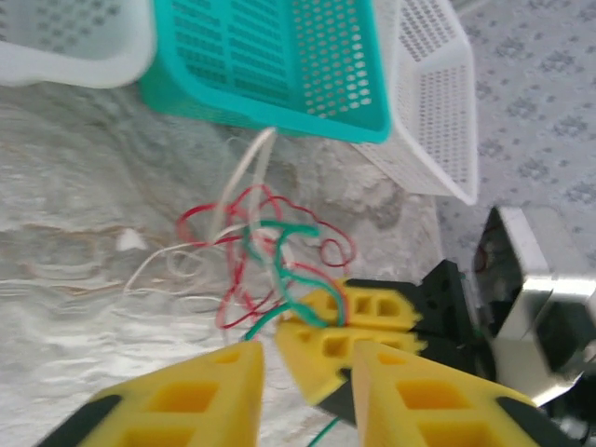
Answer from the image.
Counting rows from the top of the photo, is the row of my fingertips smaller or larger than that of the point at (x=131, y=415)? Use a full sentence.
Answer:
The row number is smaller for the fingertips.
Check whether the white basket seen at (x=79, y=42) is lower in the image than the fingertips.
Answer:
No.
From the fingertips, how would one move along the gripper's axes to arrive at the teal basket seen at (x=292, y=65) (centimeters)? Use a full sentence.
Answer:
The teal basket seen at (x=292, y=65) is 1.8 cm left, 5.5 cm up and 41.5 cm forward.
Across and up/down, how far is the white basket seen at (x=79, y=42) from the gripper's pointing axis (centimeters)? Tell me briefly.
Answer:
Go 13.8 cm left and 7.7 cm up.
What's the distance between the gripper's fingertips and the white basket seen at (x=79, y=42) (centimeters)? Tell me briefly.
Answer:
23.5 cm, roughly.
